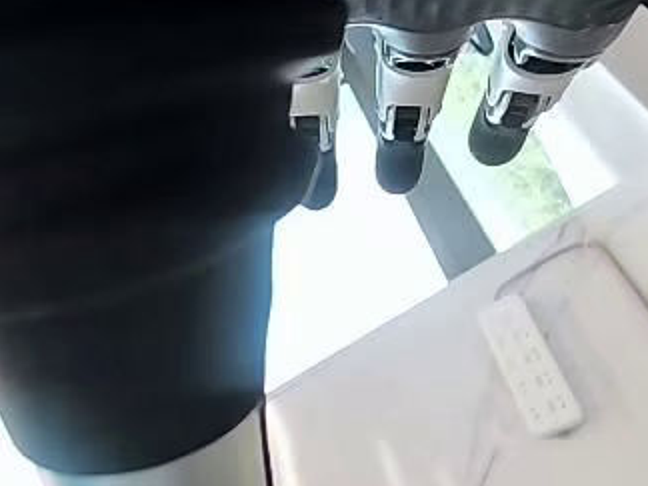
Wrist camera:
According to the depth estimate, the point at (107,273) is 5 centimetres from the camera.
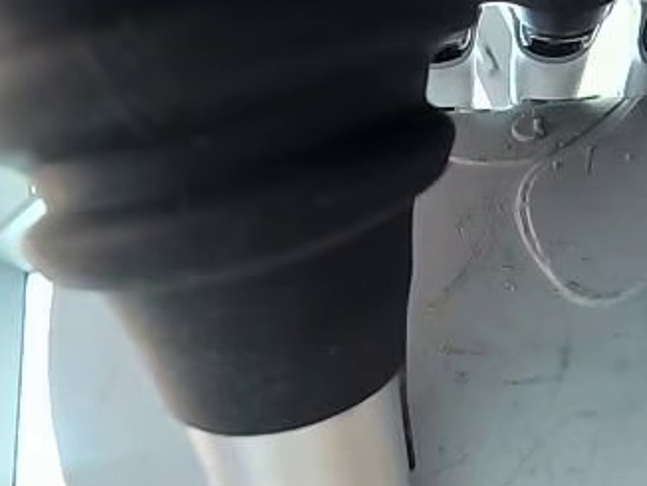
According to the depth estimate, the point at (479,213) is 9 centimetres from the camera.
